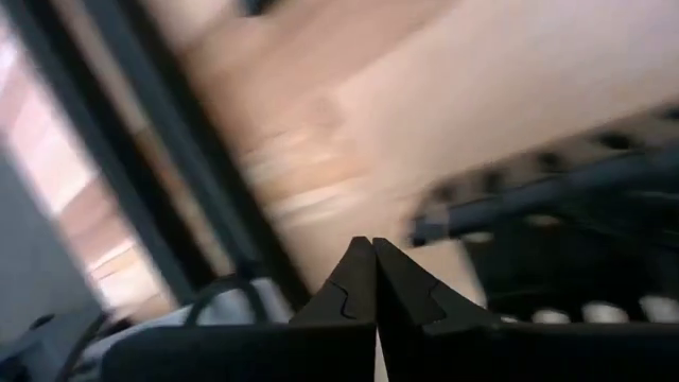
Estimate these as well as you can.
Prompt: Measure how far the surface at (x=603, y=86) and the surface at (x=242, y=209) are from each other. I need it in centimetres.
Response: 13.4

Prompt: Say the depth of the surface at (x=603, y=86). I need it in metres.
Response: 0.099

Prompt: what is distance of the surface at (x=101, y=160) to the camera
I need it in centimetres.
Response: 17.1

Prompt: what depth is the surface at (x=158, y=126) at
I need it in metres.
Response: 0.146

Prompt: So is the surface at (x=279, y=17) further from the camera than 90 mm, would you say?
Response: Yes.

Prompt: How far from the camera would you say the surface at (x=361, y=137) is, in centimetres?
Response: 13.1

